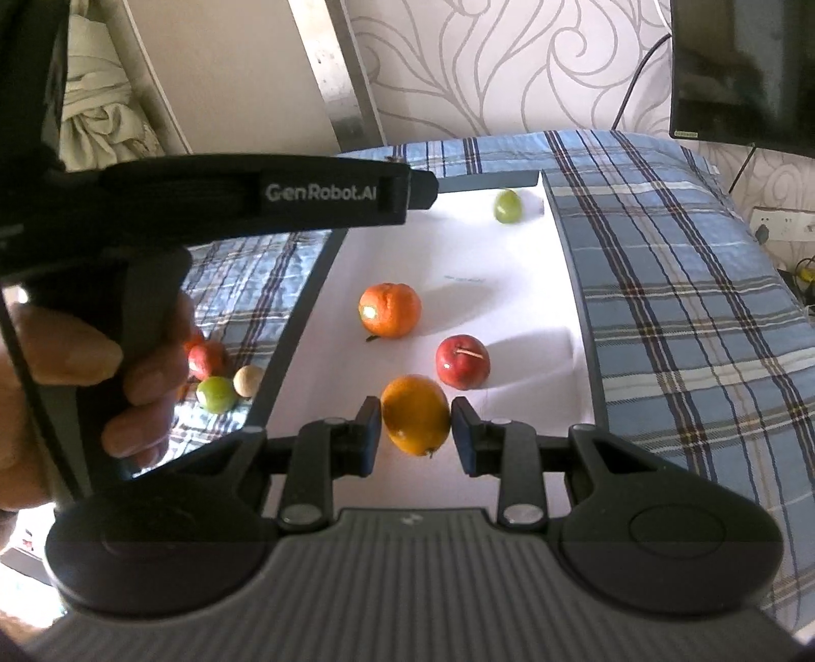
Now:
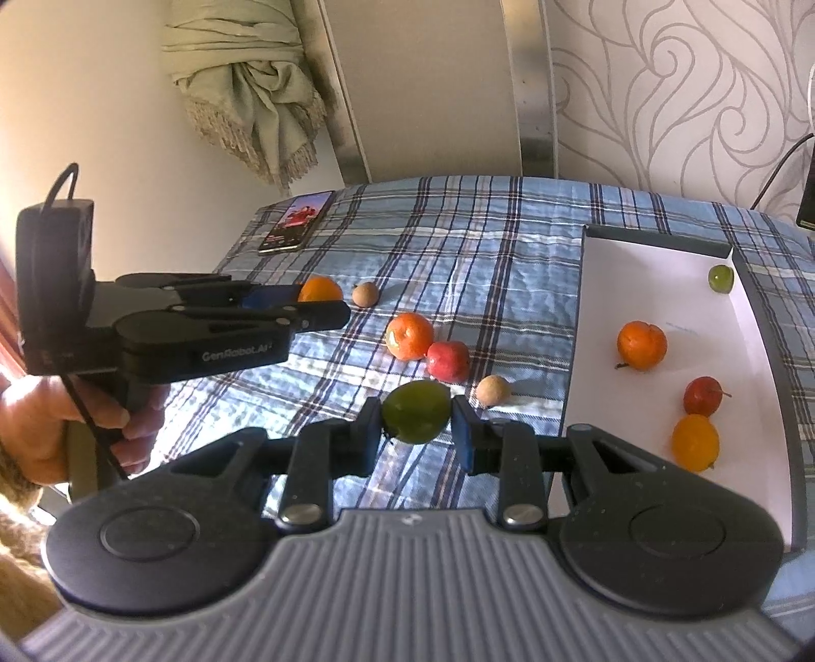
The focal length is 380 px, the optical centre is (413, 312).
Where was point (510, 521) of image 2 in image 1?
on the gripper
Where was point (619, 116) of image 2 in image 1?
[435, 69]
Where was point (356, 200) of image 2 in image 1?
hidden
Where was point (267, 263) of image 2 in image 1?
hidden
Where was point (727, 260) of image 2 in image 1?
[534, 188]
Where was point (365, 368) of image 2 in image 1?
hidden
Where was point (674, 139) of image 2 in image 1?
[503, 77]
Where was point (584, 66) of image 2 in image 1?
[387, 28]
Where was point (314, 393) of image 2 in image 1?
hidden
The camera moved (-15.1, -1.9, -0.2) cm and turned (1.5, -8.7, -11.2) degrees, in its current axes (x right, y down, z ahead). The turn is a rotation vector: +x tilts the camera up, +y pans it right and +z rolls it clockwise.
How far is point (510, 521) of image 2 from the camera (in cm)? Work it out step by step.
Same point in image 1: it moves with the camera, so can't triangulate
Depth ≈ 5.5 cm
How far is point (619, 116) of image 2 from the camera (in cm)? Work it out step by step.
Same point in image 1: (435, 69)
Lens distortion: too large to triangulate
Depth ≈ 47.5 cm
